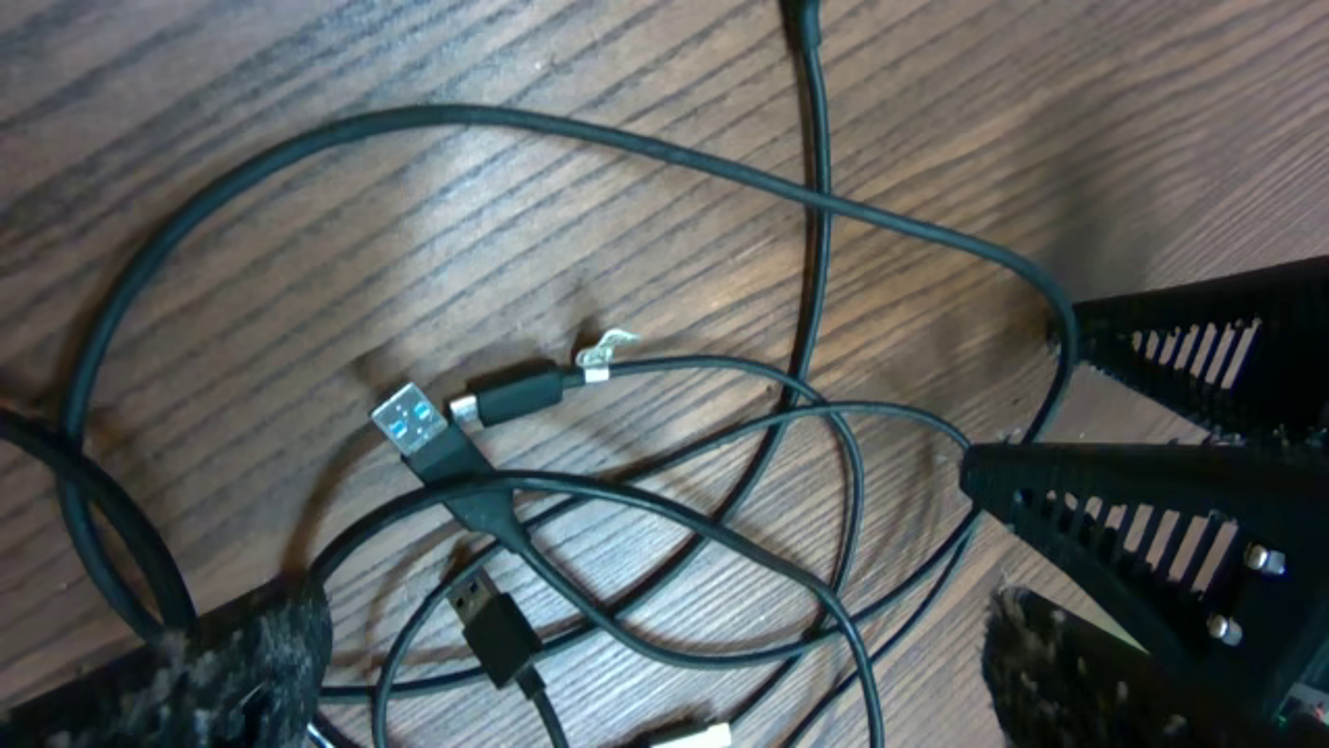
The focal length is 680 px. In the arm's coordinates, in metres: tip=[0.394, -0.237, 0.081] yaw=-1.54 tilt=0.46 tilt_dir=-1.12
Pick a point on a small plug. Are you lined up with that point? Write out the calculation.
Small plug: at (520, 393)
Where the gripper would land: (520, 422)
Offset right in the picture ≈ -0.002 m
Offset up in the picture ≈ 0.010 m
Picture right, in the arm's axes = (cos(yaw), sin(yaw)) = (cos(-1.54), sin(-1.54)) = (0.031, -1.000)
Picture up, in the arm's axes = (-sin(yaw), cos(yaw)) = (1.000, 0.031)
Move = offset right × picture right + offset up × picture up = -0.002 × (0.031, -1.000) + 0.010 × (1.000, 0.031) = (0.010, 0.002) m
Target = tip + move = (0.394, -0.237) + (0.010, 0.002) = (0.404, -0.235) m
Distance to move = √(0.010² + 0.002²) = 0.010 m
Lined up (within 0.02 m)? 0.010 < 0.02, so yes
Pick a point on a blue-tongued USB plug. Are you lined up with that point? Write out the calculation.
Blue-tongued USB plug: at (412, 426)
Where the gripper would land: (520, 422)
Offset right in the picture ≈ -0.027 m
Offset up in the picture ≈ 0.007 m
Picture right, in the arm's axes = (cos(yaw), sin(yaw)) = (cos(-1.54), sin(-1.54)) = (0.031, -1.000)
Picture up, in the arm's axes = (-sin(yaw), cos(yaw)) = (1.000, 0.031)
Move = offset right × picture right + offset up × picture up = -0.027 × (0.031, -1.000) + 0.007 × (1.000, 0.031) = (0.006, 0.027) m
Target = tip + move = (0.394, -0.237) + (0.006, 0.027) = (0.400, -0.210) m
Distance to move = √(0.006² + 0.027²) = 0.028 m
Lined up (within 0.02 m)? 0.028 ≥ 0.02, so no
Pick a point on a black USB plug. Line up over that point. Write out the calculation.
Black USB plug: at (489, 620)
Where the gripper would land: (520, 422)
Offset right in the picture ≈ -0.014 m
Offset up in the picture ≈ -0.045 m
Picture right, in the arm's axes = (cos(yaw), sin(yaw)) = (cos(-1.54), sin(-1.54)) = (0.031, -1.000)
Picture up, in the arm's axes = (-sin(yaw), cos(yaw)) = (1.000, 0.031)
Move = offset right × picture right + offset up × picture up = -0.014 × (0.031, -1.000) + (-0.045) × (1.000, 0.031) = (-0.045, 0.013) m
Target = tip + move = (0.394, -0.237) + (-0.045, 0.013) = (0.349, -0.224) m
Distance to move = √((-0.045)² + 0.013²) = 0.047 m
Lined up before the move (within 0.02 m)? 0.047 ≥ 0.02, so no
